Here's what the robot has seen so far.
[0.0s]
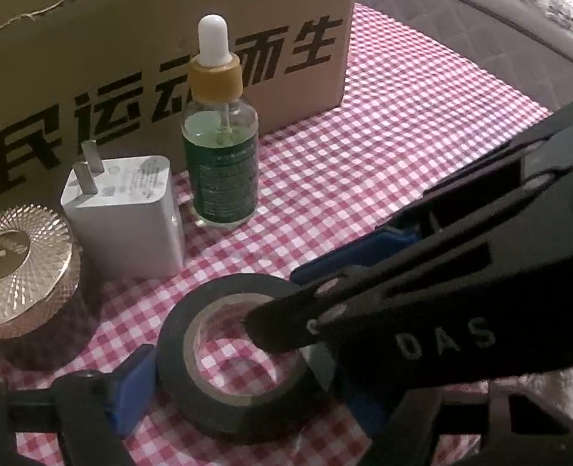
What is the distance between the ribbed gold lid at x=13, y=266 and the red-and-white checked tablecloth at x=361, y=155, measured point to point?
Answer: 18.6 centimetres.
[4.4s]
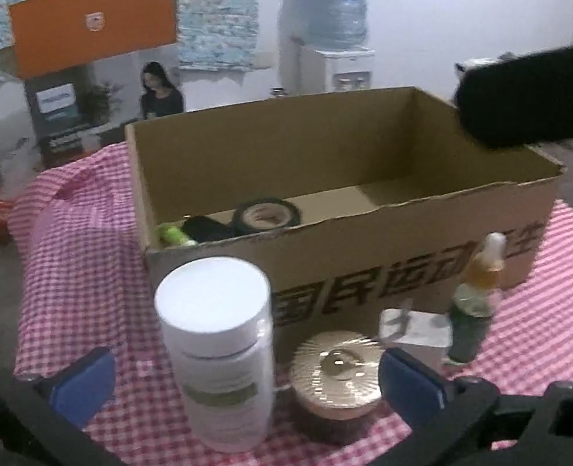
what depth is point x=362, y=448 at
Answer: 22.6 centimetres.
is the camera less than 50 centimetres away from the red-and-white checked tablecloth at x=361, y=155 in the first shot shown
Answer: Yes.
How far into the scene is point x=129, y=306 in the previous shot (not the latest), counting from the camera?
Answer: 17.2 centimetres.
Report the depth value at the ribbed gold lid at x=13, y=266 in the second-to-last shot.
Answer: 13.3 centimetres.
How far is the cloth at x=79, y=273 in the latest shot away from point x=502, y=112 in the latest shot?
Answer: 34.9 centimetres.
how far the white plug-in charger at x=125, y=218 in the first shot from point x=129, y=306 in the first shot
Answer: 4.1 centimetres.
